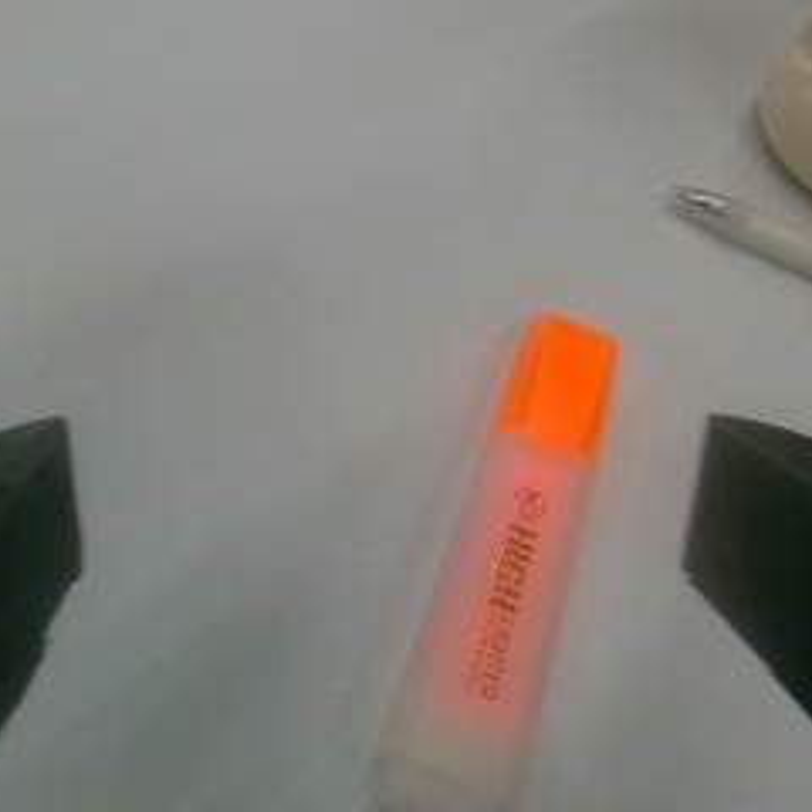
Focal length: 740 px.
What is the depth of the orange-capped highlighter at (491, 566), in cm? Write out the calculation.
Physical size ≈ 2.6 cm
Edge pixels: (448, 557), (567, 584)
Size in the image = √((567 - 448)² + (584 - 557)²) = 122 px
Depth = focal length × physical size / size in the image = 740 × 2.6 / 122 = 15.8 cm
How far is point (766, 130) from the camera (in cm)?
24.4
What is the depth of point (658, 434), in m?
0.186
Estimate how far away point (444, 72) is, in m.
0.262
